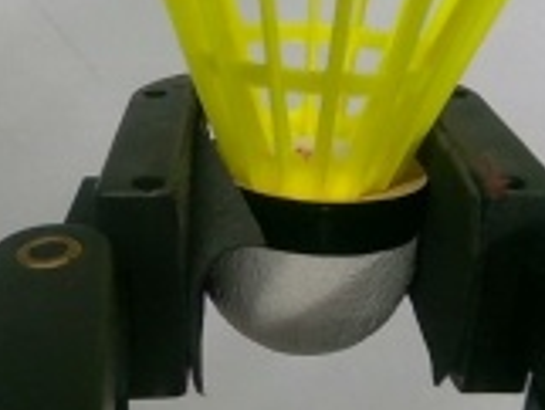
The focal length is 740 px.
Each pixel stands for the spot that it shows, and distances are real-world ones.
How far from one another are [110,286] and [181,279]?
0.51 inches

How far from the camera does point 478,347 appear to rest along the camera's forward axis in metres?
0.09

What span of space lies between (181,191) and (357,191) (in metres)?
0.02

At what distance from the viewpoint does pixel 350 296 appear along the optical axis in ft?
0.31

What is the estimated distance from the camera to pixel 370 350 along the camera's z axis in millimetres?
201

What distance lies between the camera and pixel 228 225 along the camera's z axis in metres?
0.09

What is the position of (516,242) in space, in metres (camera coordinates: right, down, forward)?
(0.027, 0.004, 0.083)

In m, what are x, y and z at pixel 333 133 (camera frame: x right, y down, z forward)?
(0.007, -0.008, 0.086)

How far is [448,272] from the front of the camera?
9.0cm

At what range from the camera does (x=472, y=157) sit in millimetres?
89

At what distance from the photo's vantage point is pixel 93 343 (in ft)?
0.21

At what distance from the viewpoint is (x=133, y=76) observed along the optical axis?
207mm

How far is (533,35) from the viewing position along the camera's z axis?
0.22 m

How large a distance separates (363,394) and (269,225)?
119 mm

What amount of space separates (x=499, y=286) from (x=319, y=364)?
12.1 centimetres

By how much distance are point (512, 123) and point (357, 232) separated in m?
0.14

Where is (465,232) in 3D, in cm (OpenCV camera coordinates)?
(2.2, 0.3, 8.4)
